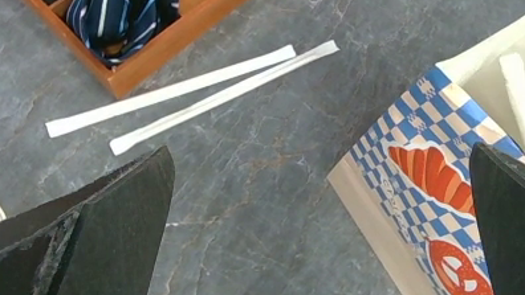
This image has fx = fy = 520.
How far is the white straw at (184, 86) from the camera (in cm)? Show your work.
Physical size ≈ 24.1 cm
Edge pixels: (48, 130), (294, 52)
Size in pixels = √((294 − 48)² + (130 − 52)²) = 258 px
Depth = focal length × physical size ÷ size in pixels = 520 × 24.1 ÷ 258 = 48.6 cm
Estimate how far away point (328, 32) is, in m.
0.55
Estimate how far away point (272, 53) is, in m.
0.53
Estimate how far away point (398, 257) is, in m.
0.44
